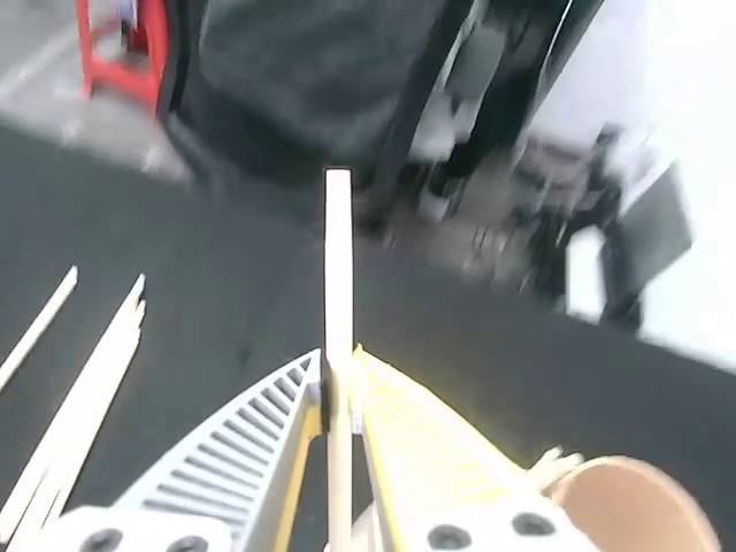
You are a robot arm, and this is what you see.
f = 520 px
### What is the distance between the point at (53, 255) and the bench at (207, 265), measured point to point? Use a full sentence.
The point at (53, 255) and the bench at (207, 265) sit about 12.6 centimeters from each other.

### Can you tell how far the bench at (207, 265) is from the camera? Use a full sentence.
Seen from the camera, the bench at (207, 265) lies at a depth of 47.5 centimeters.

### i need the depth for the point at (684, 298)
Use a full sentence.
Along the camera's viewing axis, the point at (684, 298) is 113.3 centimeters out.

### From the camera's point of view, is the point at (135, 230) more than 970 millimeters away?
no

